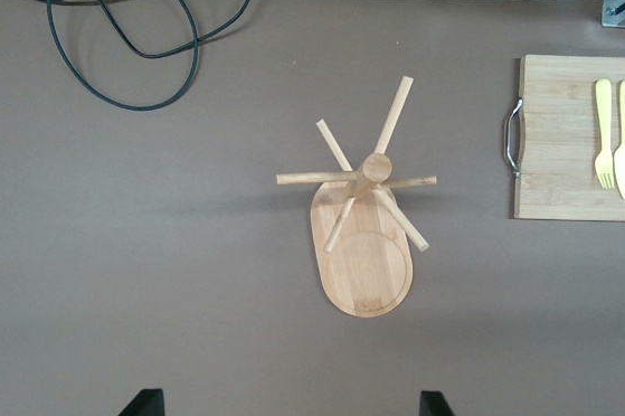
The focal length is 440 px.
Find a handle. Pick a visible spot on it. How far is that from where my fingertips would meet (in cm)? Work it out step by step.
Where the fingertips would meet: at (291, 415), depth ≈ 16.4 cm
Handle: at (602, 85), depth ≈ 62.6 cm
Forward = object depth − fingertip depth = 62.6 − 16.4 = 46.2 cm
Right of the fingertips ≈ 42.3 cm
Down from the fingertips ≈ -30.5 cm
Straight-line distance = √(forward² + right² + down²) = √(46.2² + 42.3² + (-30.5)²) = 69.7 cm
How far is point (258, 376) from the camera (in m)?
0.664
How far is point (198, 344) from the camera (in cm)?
66.0
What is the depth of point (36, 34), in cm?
63.6
